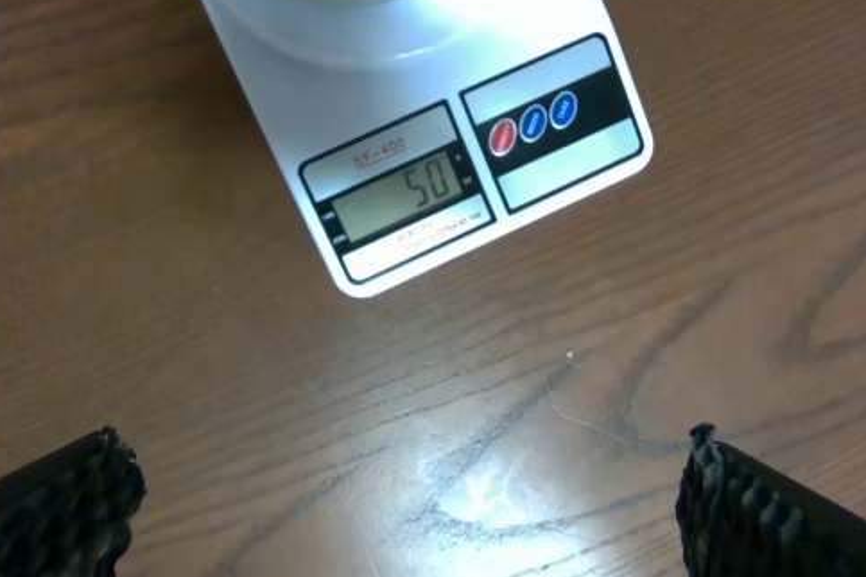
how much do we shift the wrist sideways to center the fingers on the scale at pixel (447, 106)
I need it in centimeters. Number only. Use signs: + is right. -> +1.4
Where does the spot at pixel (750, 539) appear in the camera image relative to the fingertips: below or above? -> below
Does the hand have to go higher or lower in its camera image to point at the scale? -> up
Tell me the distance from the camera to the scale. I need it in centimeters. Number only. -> 23.9
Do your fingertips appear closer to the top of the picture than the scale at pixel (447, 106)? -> no
